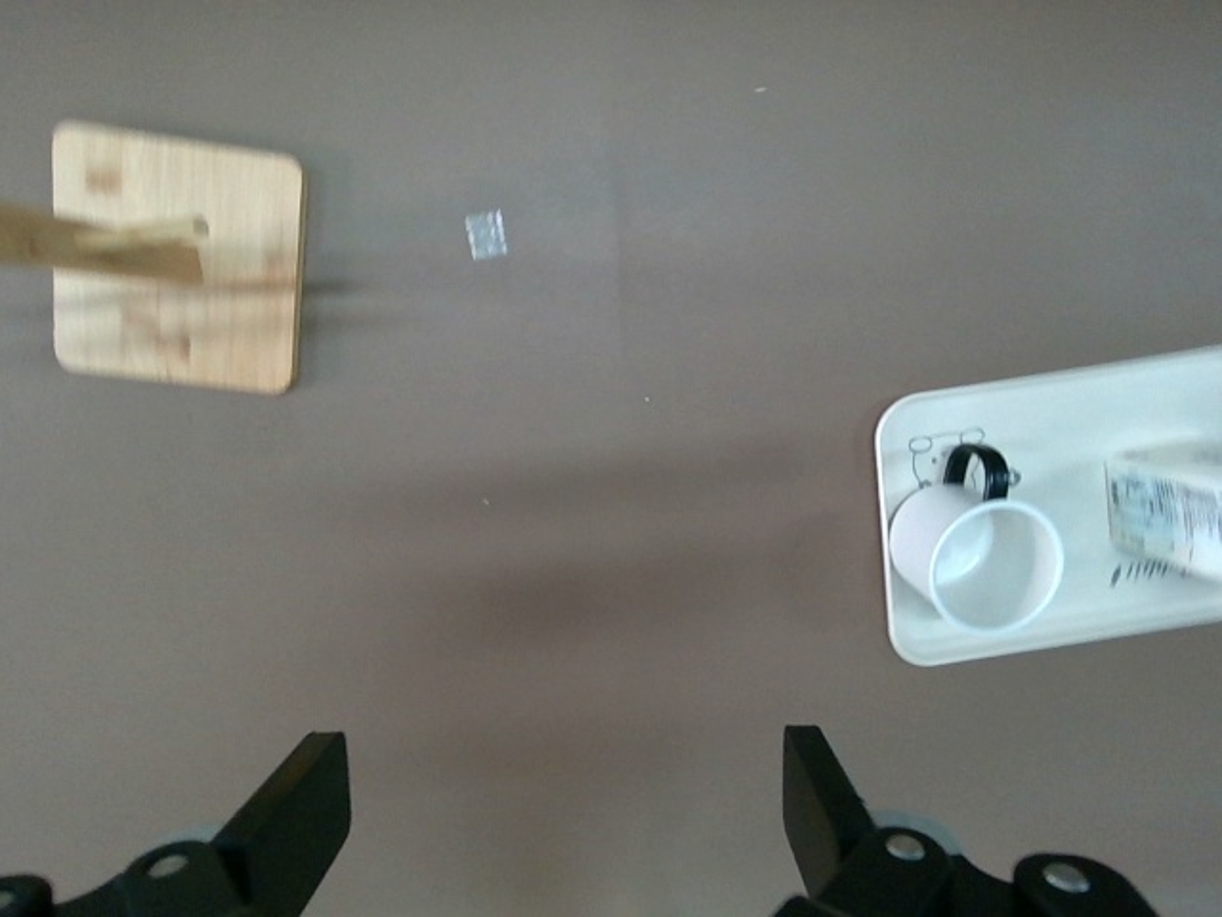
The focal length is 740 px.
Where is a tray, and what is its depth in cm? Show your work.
Pixel: (1054, 425)
Edge pixels: (1037, 374), (1078, 643)
Size in the image = sqrt((1078 - 1037)^2 + (643 - 374)^2) = 272 px
Real size ≈ 22.5 cm
Depth = focal length * real size / size in the image = 740 * 22.5 / 272 = 61.2 cm
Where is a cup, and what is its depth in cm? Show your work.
Pixel: (986, 558)
Edge pixels: (925, 489), (1044, 608)
Size in the image = sqrt((1044 - 925)^2 + (608 - 489)^2) = 168 px
Real size ≈ 12.0 cm
Depth = focal length * real size / size in the image = 740 * 12.0 / 168 = 52.9 cm
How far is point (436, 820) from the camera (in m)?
0.59
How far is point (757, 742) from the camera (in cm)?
59.9
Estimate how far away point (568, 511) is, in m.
0.56
